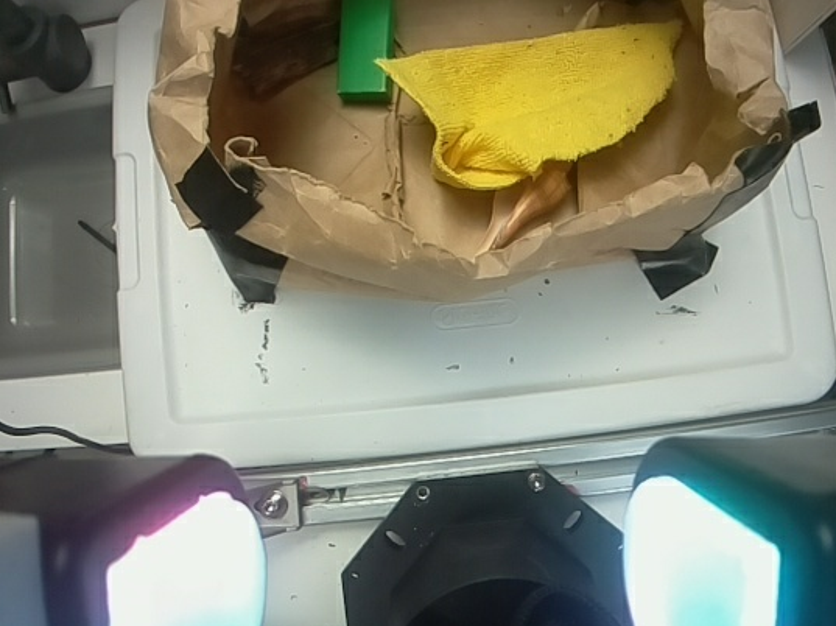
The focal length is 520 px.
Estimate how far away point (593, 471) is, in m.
0.28
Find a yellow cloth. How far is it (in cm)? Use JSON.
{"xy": [508, 105], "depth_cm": 28.7}
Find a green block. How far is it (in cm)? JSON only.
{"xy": [366, 7], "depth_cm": 28.3}
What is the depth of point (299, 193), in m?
0.17
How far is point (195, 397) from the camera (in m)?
0.28
